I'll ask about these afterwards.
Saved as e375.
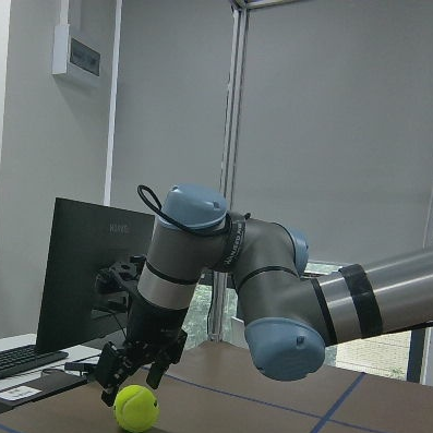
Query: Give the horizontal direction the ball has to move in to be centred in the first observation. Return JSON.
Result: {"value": "right"}
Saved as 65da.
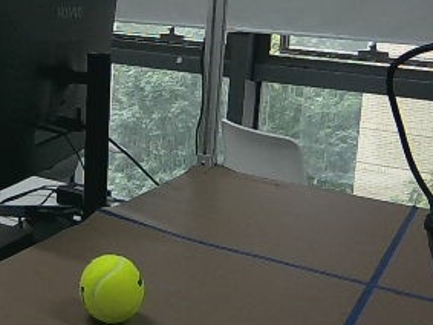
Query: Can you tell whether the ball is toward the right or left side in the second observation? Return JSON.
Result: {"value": "left"}
